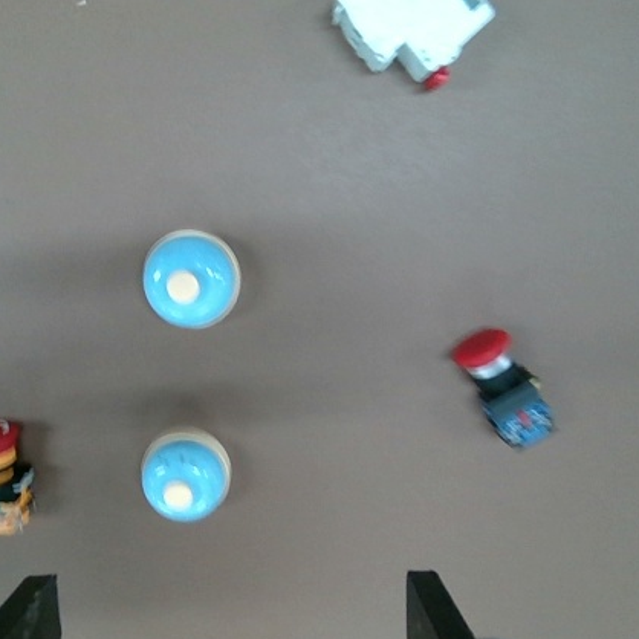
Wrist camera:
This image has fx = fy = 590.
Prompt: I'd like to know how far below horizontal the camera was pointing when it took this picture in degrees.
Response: 78

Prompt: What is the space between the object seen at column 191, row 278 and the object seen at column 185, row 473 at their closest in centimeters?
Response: 8

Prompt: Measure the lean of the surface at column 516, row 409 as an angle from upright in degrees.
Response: 84

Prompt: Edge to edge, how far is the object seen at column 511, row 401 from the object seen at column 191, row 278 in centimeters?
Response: 15

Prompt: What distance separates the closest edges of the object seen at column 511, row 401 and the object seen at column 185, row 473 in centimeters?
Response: 17

